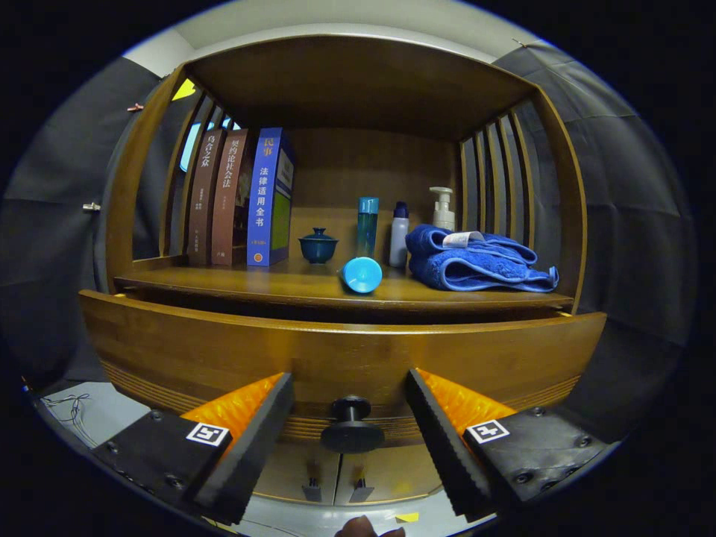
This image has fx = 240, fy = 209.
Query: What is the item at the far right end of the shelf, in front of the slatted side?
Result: It is a folded blue towel with a white tag.
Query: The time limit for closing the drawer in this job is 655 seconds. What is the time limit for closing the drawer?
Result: The time limit is 655 seconds.
Query: Is the point at <283, 287> or the pump bottle at <441, 209> the nearer one?
Result: the point at <283, 287>
Query: I want to know how far the white bottle at <399, 236> is from the camera.
Result: 44.0 centimeters
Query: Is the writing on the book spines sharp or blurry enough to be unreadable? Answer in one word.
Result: Sharp
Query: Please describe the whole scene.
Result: A two-jawed gripper with orange pads is in front of a wooden cabinet with an open shelf and a drawer that has a dark round knob. On the shelf are three thick books, a small lidded bowl, some bottles, a blue cup-like item lying on its side and a blue towel. Dark fabric hangs on both sides of the cabinet.
Query: Depth-wise, the dark blue lidded bowl at <318, 246> or the folded blue towel at <473, 260>: which comes first?
Result: the folded blue towel
